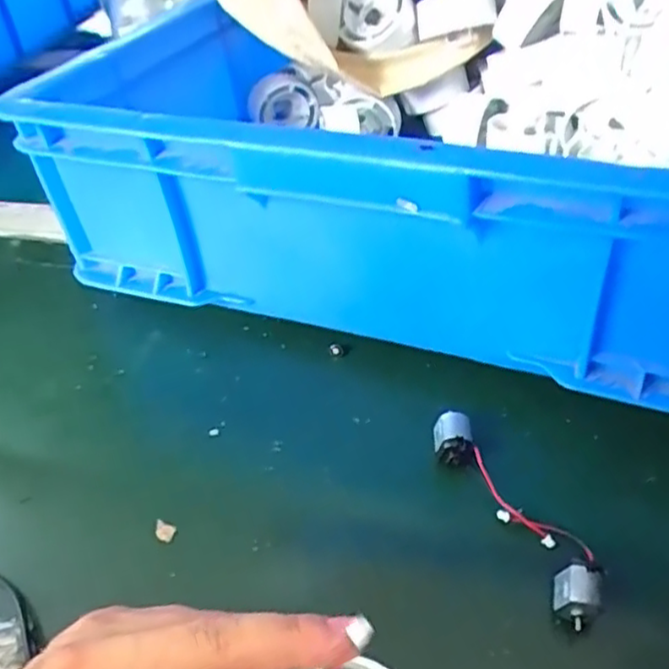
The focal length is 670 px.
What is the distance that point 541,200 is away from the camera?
10.29 inches

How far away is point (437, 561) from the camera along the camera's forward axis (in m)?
0.310

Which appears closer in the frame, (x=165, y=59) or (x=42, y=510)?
(x=42, y=510)

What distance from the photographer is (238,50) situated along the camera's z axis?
0.498m

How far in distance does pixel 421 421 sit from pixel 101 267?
8.58 inches

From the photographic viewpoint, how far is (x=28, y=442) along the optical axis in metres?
0.374

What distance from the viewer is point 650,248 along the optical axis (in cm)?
26.6

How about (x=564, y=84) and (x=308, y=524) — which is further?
(x=564, y=84)

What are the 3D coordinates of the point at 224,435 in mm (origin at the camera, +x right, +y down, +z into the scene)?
(-60, 55, 363)

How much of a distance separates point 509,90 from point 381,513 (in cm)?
32.3

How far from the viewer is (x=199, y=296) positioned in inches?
15.49

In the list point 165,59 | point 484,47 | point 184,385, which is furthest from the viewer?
point 484,47

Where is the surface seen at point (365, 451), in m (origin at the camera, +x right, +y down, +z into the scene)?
(0.016, 0.061, 0.352)

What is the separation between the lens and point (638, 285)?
0.926 ft

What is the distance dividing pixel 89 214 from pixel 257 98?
6.17 inches

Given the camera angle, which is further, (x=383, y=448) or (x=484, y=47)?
(x=484, y=47)

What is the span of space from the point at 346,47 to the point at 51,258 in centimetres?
25.4

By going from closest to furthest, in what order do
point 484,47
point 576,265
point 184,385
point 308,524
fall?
point 576,265 → point 308,524 → point 184,385 → point 484,47

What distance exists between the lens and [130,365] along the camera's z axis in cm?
40.0

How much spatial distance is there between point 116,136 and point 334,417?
0.594ft

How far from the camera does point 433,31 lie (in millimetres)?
456

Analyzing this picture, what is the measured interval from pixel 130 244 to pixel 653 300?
1.079ft

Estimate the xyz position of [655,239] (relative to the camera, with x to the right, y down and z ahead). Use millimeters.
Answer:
(125, -37, 262)
